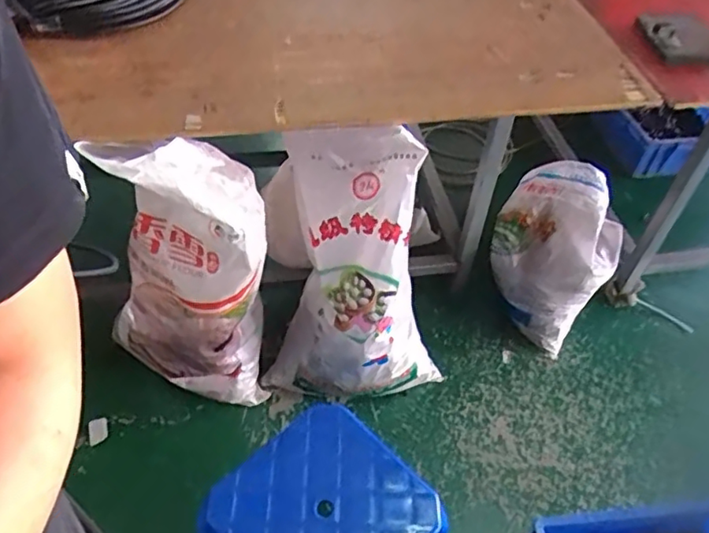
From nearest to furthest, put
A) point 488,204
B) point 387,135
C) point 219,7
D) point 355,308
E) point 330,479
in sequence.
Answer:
1. point 330,479
2. point 387,135
3. point 355,308
4. point 219,7
5. point 488,204

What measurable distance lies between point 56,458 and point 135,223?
0.934 m

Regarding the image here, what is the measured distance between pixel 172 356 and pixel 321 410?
0.508 metres

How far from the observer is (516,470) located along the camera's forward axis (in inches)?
59.13

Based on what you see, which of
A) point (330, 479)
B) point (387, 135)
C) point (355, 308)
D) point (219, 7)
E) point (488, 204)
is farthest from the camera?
point (488, 204)

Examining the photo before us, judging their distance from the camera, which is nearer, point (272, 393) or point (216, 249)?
point (216, 249)

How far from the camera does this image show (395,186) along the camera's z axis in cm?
120.6

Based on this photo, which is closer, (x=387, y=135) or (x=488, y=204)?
(x=387, y=135)

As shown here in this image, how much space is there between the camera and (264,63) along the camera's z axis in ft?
4.239

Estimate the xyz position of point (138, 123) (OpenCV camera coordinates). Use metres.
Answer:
(-0.428, -0.283, 1.197)

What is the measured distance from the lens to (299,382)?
1.517m

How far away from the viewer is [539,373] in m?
1.698

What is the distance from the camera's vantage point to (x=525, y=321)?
1750mm

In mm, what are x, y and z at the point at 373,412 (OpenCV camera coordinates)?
(48, 375, 1553)

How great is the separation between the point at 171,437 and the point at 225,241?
624 mm

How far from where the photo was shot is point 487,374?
166.0 centimetres

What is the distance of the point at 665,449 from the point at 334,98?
119.3 centimetres

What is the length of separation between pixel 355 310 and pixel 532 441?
621mm

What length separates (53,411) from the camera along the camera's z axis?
343 mm

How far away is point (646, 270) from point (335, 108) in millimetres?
1166

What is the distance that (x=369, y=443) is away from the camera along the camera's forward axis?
102.2cm

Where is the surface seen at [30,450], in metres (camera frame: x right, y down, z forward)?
(-0.174, 0.099, 0.325)

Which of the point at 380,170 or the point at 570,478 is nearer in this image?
the point at 380,170
